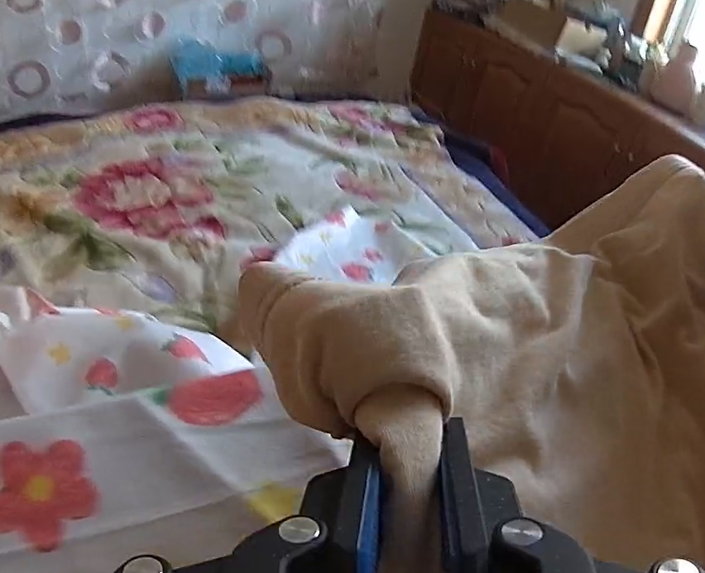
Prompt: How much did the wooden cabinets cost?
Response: The photo can't show what the cabinets cost, so I can't tell.

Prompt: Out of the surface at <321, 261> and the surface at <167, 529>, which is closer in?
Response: surface at <167, 529>

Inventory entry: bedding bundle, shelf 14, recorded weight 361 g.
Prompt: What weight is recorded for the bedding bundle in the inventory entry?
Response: The recorded weight is 361 g.

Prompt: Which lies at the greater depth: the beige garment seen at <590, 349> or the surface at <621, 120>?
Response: surface at <621, 120>

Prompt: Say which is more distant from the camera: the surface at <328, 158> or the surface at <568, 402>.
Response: surface at <328, 158>

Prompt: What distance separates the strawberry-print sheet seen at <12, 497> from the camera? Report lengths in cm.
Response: 17.4

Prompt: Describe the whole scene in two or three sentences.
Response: A gripper holds up a piece of beige fabric in front of a bed with a large flower-patterned cover. White fabric printed with strawberries and flowers lies on the bed. Behind it are a wall with a circle pattern and, on the right, a row of brown wooden cabinets with items on top.

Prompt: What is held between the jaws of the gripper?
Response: Beige fabric

